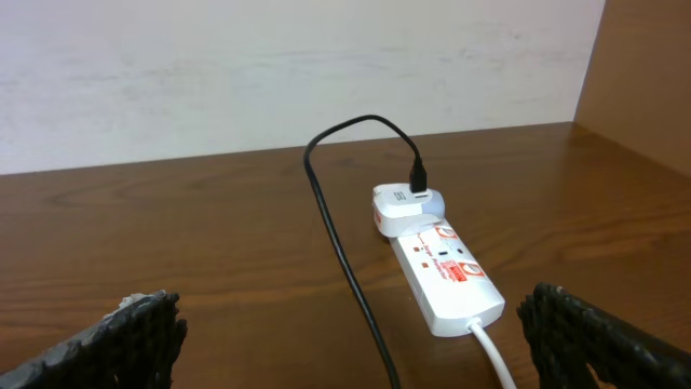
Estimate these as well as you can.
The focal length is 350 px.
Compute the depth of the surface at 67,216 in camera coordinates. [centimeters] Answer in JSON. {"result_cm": 45.3}
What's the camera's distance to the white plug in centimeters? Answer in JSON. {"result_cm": 34.5}
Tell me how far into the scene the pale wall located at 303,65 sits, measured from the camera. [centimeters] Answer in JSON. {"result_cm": 55.0}
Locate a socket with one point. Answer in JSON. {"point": [449, 275]}
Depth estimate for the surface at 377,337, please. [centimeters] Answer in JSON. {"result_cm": 27.2}
